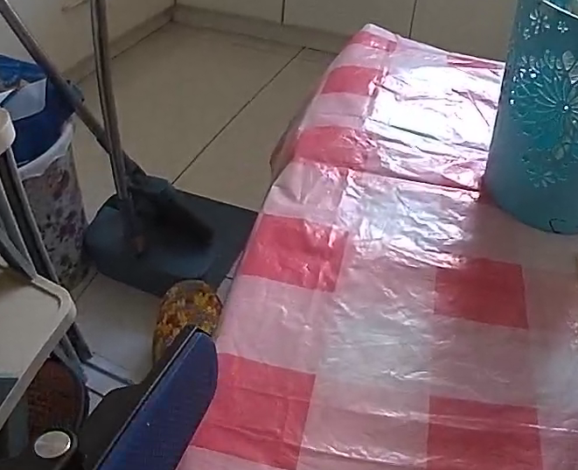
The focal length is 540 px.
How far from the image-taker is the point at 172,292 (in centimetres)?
73.1

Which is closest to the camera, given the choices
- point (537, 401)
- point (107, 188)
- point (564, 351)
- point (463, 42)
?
point (537, 401)

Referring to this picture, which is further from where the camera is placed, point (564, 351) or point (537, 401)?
point (564, 351)

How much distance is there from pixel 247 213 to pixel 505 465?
31.26 inches

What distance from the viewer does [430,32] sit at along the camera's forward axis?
1.302 m

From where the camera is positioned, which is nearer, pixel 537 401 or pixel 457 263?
pixel 537 401

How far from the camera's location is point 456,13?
4.051 feet

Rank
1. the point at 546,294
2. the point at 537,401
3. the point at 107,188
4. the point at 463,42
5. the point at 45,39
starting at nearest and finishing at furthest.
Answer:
the point at 537,401
the point at 546,294
the point at 107,188
the point at 45,39
the point at 463,42

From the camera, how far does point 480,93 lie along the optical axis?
486 mm

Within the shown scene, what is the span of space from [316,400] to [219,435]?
0.050 metres

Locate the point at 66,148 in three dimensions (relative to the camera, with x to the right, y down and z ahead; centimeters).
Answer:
(-32.5, -11.2, 71.9)

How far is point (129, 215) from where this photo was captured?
0.767m

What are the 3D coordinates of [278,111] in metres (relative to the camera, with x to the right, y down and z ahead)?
(-0.030, -0.287, 1.252)

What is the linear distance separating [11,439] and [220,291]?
522mm

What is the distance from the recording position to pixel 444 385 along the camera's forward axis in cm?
25.9

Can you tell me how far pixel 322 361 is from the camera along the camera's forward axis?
27.0cm

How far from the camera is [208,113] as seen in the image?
124.8cm

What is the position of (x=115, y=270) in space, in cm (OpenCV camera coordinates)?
(-28.5, 6.0, 84.7)

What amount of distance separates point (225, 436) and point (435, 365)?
4.47 inches

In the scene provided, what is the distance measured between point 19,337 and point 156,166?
761mm

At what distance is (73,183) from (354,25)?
92.2 cm

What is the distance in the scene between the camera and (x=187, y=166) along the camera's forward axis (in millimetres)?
1108

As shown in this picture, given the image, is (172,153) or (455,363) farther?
(172,153)
